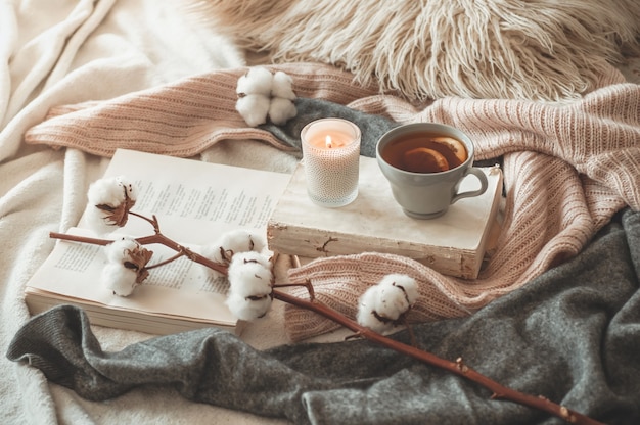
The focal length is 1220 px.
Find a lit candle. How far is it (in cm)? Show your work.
Pixel: (331, 160)
Edges: (329, 119), (333, 206)
Apparent size = sqrt((333 - 329)**2 + (206 - 119)**2) = 87 px
Actual size ~ 7.9 cm
Depth = focal length * actual size / apparent size = 1220 * 7.9 / 87 = 110.8 cm
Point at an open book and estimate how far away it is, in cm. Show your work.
Pixel: (181, 221)
Edges: (32, 313), (287, 174)
Apparent size = sqrt((287 - 32)**2 + (313 - 174)**2) = 290 px
Actual size ~ 26.7 cm
Depth = focal length * actual size / apparent size = 1220 * 26.7 / 290 = 112.3 cm
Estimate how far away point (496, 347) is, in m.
1.003
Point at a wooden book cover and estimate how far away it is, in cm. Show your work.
Pixel: (387, 224)
Edges: (269, 220), (490, 228)
Apparent size = sqrt((490 - 269)**2 + (228 - 220)**2) = 221 px
Actual size ~ 19.8 cm
Depth = focal length * actual size / apparent size = 1220 * 19.8 / 221 = 109.3 cm
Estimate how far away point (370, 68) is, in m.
1.293
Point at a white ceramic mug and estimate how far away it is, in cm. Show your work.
Pixel: (429, 183)
Edges: (379, 139), (478, 195)
Apparent size = sqrt((478 - 379)**2 + (195 - 139)**2) = 114 px
Actual size ~ 10.0 cm
Depth = focal length * actual size / apparent size = 1220 * 10.0 / 114 = 107.0 cm
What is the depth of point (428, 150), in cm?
109.0
